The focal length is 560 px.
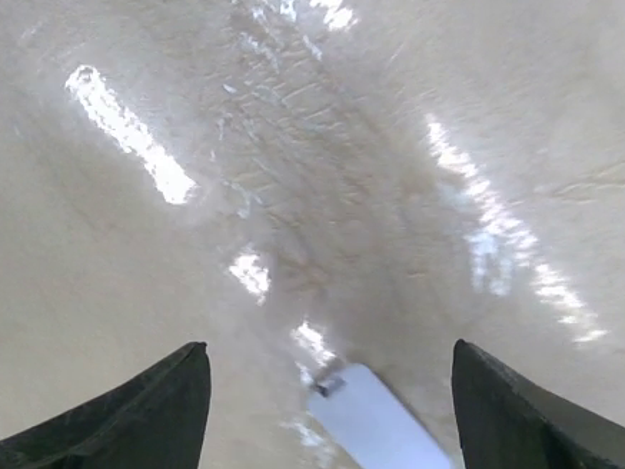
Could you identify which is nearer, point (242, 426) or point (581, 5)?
point (581, 5)

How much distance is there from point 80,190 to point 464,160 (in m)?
0.132

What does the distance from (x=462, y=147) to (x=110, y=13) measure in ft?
0.402

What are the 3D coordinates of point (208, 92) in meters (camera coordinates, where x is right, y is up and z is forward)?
(-0.034, 0.047, 0.192)

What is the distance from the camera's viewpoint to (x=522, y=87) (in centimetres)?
18.0

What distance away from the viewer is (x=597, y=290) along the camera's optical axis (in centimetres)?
18.7

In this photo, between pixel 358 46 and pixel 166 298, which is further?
pixel 166 298

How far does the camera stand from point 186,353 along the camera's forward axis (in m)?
0.132

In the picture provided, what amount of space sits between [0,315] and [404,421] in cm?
15.7

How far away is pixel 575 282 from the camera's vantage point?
0.187m

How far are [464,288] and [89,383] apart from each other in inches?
5.72

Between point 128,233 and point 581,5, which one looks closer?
point 581,5

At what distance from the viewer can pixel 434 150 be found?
18.6 cm

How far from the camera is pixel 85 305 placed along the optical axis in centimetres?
20.9

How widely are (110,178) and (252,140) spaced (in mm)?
52

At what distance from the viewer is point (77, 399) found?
21.7cm

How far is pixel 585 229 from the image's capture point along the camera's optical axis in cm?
18.4

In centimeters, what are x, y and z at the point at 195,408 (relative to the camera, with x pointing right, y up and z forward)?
(-2.8, -4.1, 13.1)

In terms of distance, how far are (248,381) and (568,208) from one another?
0.419ft

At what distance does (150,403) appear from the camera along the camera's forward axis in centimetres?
10.0

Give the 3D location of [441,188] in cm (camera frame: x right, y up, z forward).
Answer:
(4.3, 1.5, 18.8)
